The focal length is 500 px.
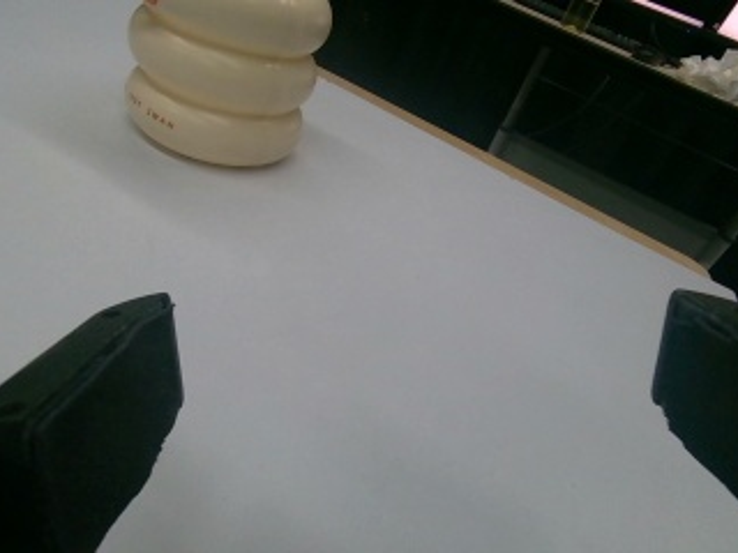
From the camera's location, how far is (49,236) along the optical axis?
20.1cm

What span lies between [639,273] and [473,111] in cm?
177.3

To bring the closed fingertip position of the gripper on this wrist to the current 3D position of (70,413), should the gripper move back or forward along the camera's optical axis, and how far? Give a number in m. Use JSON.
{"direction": "back", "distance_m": 0.053}

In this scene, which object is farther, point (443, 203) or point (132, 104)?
point (443, 203)

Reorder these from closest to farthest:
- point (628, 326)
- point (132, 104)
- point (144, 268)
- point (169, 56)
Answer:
point (144, 268)
point (169, 56)
point (132, 104)
point (628, 326)

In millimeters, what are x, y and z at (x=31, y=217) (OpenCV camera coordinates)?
(-139, -24, 206)

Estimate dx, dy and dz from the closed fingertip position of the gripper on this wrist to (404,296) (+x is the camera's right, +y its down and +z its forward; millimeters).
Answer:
(8, 3, 138)

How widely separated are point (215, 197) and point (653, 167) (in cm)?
169.8

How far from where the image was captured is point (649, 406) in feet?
0.798

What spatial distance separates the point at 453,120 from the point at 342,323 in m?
2.016

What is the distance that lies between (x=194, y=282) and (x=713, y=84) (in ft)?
4.192

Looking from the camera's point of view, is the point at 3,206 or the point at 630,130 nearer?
the point at 3,206

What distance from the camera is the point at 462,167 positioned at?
16.69 inches

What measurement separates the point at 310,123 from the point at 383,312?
0.212 metres

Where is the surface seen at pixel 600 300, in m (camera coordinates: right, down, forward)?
(0.147, 0.015, 0.315)

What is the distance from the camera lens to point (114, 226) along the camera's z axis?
21.9 centimetres

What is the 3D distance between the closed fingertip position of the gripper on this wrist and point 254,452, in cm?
8.1

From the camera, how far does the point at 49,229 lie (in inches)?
8.04

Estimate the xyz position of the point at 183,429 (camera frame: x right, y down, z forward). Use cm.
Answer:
(-5.7, 4.8, 15.5)

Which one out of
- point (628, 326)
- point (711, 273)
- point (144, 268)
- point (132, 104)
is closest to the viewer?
point (144, 268)

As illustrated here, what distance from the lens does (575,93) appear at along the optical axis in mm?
1606

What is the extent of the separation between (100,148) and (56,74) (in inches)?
3.69

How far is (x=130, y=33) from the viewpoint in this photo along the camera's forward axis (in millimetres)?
260

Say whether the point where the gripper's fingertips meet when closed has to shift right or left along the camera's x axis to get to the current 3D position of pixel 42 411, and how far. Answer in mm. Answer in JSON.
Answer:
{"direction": "left", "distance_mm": 46}

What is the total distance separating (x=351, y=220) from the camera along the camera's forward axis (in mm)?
292

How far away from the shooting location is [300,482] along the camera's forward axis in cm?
15.5
